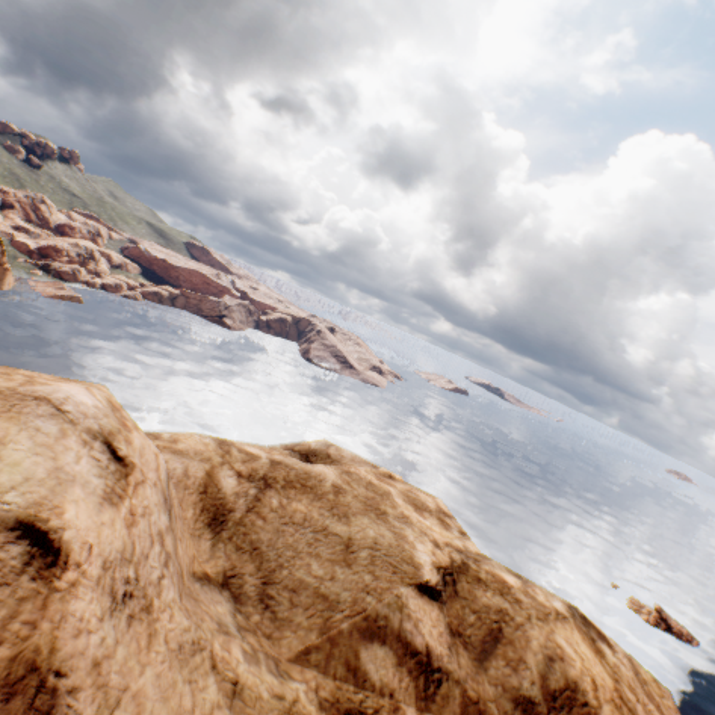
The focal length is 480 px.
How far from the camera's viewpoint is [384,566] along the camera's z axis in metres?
4.40

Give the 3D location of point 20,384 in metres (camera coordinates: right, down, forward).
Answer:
(-2.22, 0.17, 3.41)

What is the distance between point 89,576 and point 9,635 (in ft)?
1.62

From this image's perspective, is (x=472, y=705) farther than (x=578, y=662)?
No

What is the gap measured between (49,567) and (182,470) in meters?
2.52

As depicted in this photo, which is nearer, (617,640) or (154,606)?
(154,606)

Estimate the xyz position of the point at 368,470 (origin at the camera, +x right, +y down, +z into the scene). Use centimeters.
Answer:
(17, 144, 636)

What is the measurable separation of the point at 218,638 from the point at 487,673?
6.82 feet

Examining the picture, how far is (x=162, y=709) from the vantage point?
2552 mm

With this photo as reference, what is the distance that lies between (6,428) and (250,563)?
2.29 m

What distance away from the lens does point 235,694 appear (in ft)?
9.78

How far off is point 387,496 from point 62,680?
12.5 ft

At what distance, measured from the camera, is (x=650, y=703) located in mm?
4125

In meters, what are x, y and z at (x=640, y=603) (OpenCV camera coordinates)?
(46.48, 40.03, 79.53)

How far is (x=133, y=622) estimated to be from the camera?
9.13 feet

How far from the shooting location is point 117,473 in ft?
10.8

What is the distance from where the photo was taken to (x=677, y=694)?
197 feet

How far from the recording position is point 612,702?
3.90m

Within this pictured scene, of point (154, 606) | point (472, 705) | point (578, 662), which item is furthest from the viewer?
point (578, 662)

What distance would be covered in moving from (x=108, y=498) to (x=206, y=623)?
3.35ft

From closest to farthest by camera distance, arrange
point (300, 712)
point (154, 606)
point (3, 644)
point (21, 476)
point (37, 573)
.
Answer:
point (3, 644) → point (37, 573) → point (21, 476) → point (154, 606) → point (300, 712)

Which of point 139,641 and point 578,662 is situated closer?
point 139,641

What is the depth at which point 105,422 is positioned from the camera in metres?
3.59
